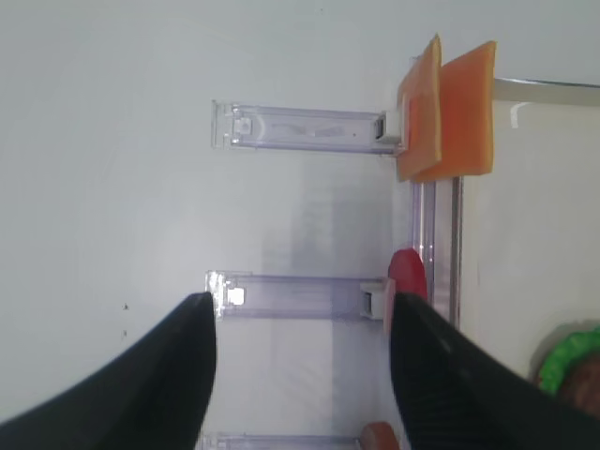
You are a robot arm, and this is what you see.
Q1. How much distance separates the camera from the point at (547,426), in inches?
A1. About 2.5 inches

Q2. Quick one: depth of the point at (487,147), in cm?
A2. About 29.6 centimetres

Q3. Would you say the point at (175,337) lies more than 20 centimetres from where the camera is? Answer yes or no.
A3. No

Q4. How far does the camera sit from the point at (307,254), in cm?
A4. About 38.1 centimetres

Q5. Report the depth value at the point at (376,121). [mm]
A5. About 380 millimetres

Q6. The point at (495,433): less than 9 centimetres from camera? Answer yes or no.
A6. Yes

